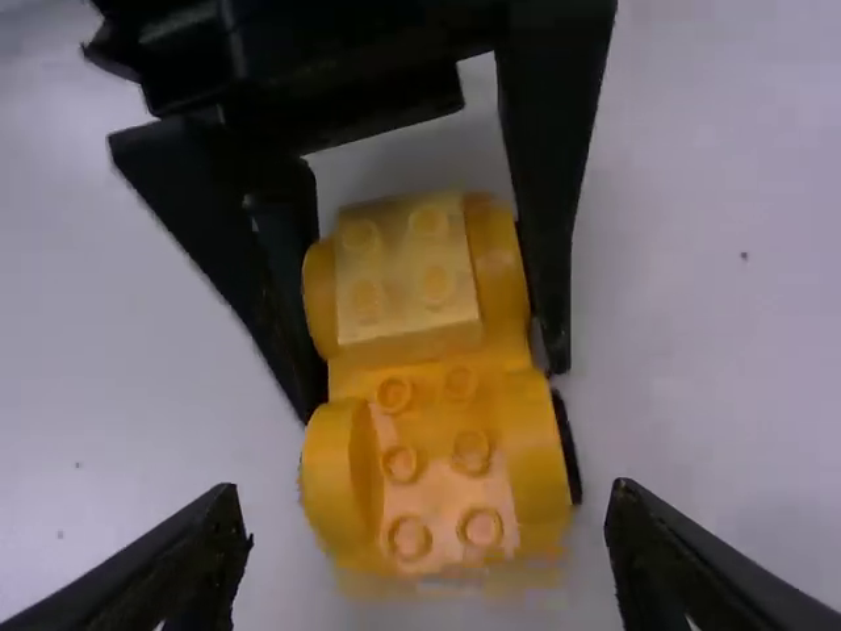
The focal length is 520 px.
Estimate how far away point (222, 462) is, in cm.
15.3
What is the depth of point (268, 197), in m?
0.121
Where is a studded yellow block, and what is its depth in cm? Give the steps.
Position in the image: (434, 469)
Endpoints: (398, 199), (445, 571)
Size in the image = sqrt((445 - 398)^2 + (571 - 199)^2) = 375 px
Actual size ≈ 8.6 cm
Depth = focal length * actual size / size in the image = 520 * 8.6 / 375 = 11.9 cm
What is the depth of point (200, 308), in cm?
17.7
